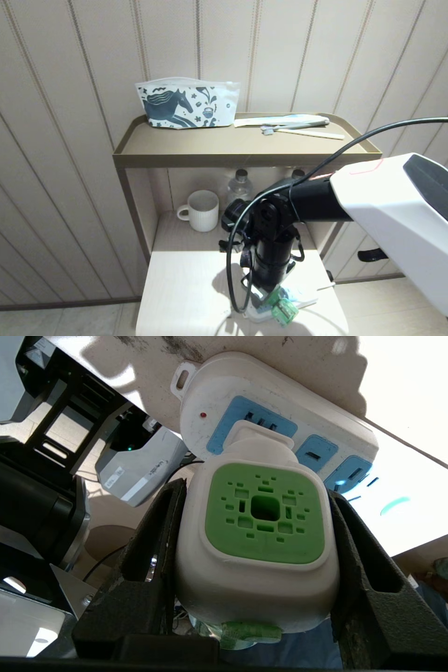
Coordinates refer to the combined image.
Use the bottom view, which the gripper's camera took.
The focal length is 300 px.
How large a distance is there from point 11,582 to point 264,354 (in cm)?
26.7

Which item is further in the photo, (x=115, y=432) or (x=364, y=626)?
(x=115, y=432)

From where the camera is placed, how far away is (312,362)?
15.9 centimetres

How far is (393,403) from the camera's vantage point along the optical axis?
16.7 cm

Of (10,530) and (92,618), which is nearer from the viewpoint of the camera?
(92,618)

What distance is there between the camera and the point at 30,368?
654 millimetres

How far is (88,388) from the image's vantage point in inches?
26.64

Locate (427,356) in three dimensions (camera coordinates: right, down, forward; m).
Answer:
(0.100, -0.072, 0.146)

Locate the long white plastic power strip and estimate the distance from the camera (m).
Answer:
(299, 415), 0.147 m

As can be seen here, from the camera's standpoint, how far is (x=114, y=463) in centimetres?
81.8

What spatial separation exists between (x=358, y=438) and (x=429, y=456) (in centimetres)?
7.1

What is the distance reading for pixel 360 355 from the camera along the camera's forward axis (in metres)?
0.152

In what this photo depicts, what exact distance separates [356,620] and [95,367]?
18.8cm

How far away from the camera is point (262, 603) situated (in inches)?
3.15

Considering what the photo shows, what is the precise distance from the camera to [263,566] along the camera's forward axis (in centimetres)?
8.0

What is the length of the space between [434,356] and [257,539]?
0.456 feet

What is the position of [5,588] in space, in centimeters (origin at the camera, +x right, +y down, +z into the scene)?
(-18.7, 7.2, 25.7)

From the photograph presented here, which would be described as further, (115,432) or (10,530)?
(115,432)
